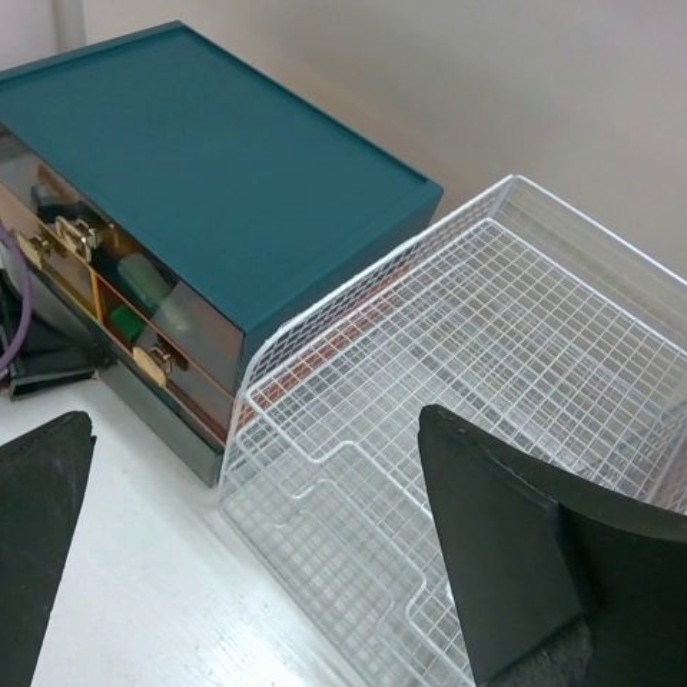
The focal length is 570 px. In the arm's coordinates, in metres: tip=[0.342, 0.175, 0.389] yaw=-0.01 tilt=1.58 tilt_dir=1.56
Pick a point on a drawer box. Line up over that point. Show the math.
Drawer box: pixel (191, 201)
Going straight down, the gripper lands at: (187, 682)
Error right in the image ≈ -0.033 m
Error up in the image ≈ 0.259 m
Image right, in the arm's axes = (cos(yaw), sin(yaw)) = (cos(-0.01), sin(-0.01)) = (1.000, -0.010)
Image up, in the arm's axes = (-sin(yaw), cos(yaw)) = (0.010, 1.000)
Move = error right * image right + error up * image up = -0.033 * (1.000, -0.010) + 0.259 * (0.010, 1.000) = (-0.030, 0.259) m
New position = tip + move = (0.342, 0.175) + (-0.030, 0.259) = (0.312, 0.434) m
Length of the move = sqrt((-0.030)^2 + 0.259^2) = 0.261 m
Already lined up (within 0.02 m)? 0.261 >= 0.02, so no
